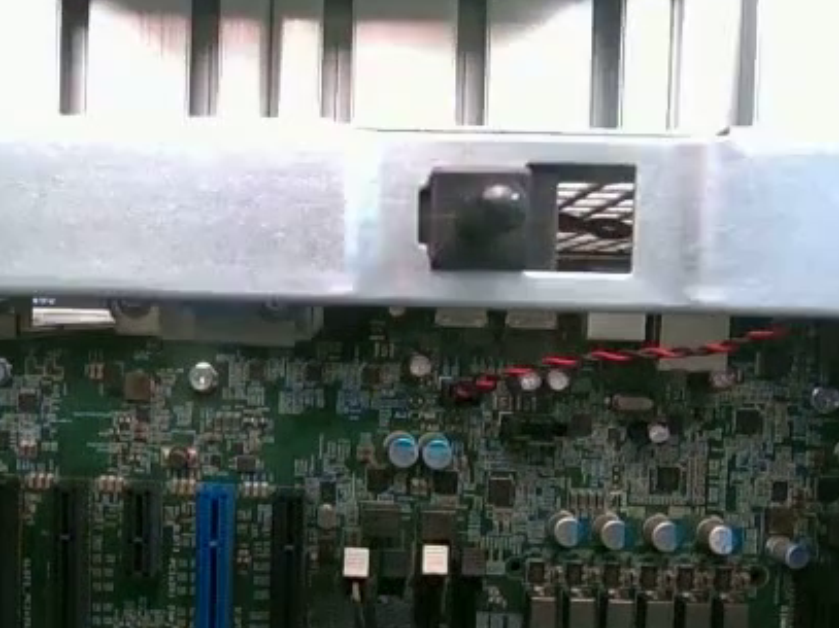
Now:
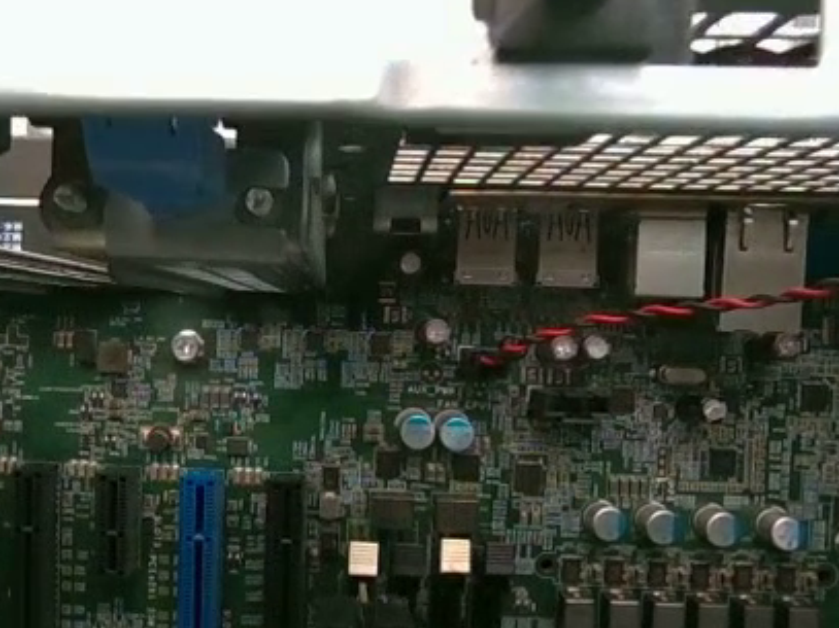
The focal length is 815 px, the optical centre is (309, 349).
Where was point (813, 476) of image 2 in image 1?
[746, 490]
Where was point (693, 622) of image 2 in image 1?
[642, 617]
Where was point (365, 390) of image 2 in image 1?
[358, 415]
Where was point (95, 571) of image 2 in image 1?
[122, 573]
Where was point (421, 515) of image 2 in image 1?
[406, 524]
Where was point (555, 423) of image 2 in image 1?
[522, 444]
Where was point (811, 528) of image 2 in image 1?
[744, 534]
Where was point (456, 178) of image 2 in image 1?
hidden
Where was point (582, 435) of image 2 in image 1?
[546, 454]
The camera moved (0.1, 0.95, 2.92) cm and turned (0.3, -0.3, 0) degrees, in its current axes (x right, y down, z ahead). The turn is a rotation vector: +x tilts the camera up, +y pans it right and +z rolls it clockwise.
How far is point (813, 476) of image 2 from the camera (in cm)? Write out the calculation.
Same point in image 1: (746, 490)
Lens distortion: small
Corrected for the turn = (746, 490) rotated by (-0.3, 0.3, 0) degrees = (752, 495)
Shift in x = 752 - 813 = -61 px
Pixels from centre = 752 - 309 = 443 px
Depth = (focal length * move right - pixels from centre * move ahead) / shift = (815 * 0.1 - 443 * 2.92) / (-61) = (81.5 - 1293.56) / (-61) = -1212.06 / (-61) = 19.9 cm
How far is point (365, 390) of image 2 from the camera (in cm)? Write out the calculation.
Same point in image 1: (358, 415)
Lens distortion: small
Corrected for the turn = (358, 415) rotated by (-0.3, 0.3, 0) degrees = (362, 419)
Shift in y = 419 - 390 = 29 px
Pixels from centre = 419 - 349 = 70 px
Depth = (focal length * move down - pixels from centre * move ahead) / shift = (815 * 0.95 - 70 * 2.92) / 29 = (774.25 - 204.4) / 29 = 569.85 / 29 = 19.7 cm
